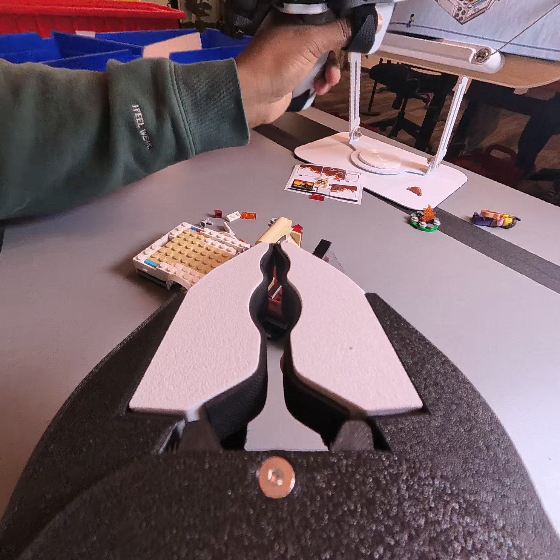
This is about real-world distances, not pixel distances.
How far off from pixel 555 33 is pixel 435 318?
0.26m

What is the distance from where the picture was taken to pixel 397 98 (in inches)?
88.20

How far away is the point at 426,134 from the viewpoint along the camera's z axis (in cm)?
183.1

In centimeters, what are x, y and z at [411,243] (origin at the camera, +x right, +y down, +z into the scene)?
(14.1, -4.1, 32.4)

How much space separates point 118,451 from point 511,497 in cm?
6.9

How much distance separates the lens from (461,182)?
427mm

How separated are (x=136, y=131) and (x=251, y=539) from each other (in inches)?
11.53

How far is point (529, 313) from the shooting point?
266 millimetres

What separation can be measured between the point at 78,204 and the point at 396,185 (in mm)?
389

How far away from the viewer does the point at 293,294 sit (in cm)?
9.7

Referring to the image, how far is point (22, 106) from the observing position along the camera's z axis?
0.765ft

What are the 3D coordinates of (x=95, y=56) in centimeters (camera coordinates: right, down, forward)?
(-25.5, -31.1, 40.2)

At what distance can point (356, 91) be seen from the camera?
430 millimetres

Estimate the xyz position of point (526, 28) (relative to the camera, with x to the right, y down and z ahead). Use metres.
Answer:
(0.211, -0.216, 0.250)

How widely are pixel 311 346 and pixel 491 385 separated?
20.1cm

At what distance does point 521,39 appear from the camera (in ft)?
0.83

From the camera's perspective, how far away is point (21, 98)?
23.2cm
